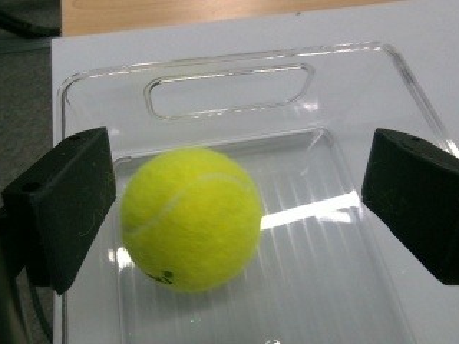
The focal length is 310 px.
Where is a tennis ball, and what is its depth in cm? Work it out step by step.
Pixel: (191, 208)
Edge pixels: (191, 148), (191, 290)
Span in pixels = 290 - 148 = 142 px
Physical span ≈ 6.4 cm
Distance = focal length * physical span / span in pixels = 310 * 6.4 / 142 = 14.0 cm
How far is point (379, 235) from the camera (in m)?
0.185
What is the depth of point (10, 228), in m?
0.068
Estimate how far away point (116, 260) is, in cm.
16.8
